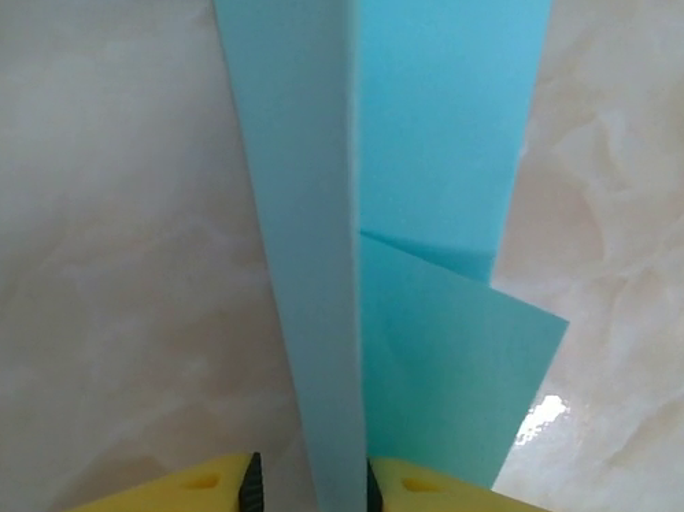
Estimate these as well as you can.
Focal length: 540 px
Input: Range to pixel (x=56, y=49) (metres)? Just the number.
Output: 0.090
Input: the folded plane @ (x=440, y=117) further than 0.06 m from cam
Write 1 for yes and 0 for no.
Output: 1
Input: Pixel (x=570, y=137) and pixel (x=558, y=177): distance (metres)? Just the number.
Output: 0.008
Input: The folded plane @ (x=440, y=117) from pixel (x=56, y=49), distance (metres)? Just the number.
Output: 0.068
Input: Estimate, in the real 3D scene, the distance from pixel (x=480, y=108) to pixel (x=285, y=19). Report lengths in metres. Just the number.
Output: 0.039
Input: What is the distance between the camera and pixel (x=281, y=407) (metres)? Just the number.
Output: 0.100
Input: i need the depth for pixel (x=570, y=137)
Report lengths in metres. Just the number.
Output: 0.112
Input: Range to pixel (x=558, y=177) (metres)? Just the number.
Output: 0.111
